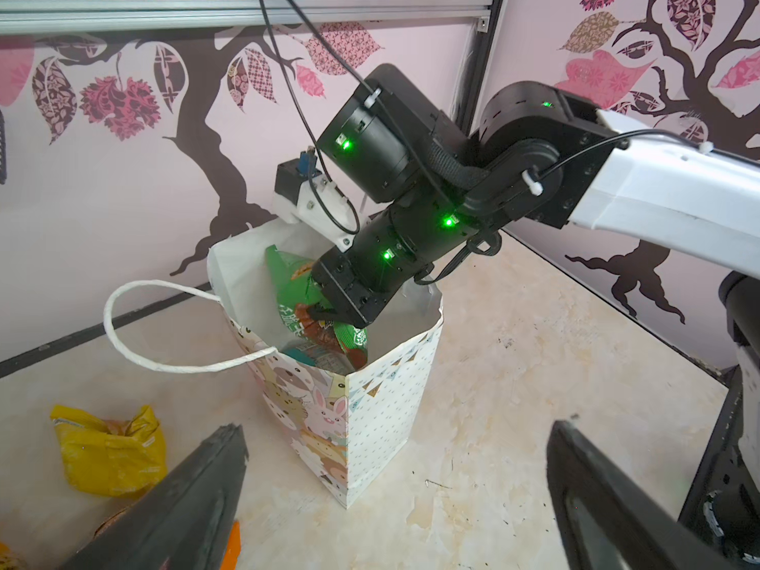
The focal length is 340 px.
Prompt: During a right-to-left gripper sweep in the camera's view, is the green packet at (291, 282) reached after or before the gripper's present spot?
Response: after

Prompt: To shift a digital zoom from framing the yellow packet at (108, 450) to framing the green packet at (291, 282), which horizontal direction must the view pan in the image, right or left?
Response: right

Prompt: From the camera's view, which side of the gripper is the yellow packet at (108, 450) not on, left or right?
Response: right

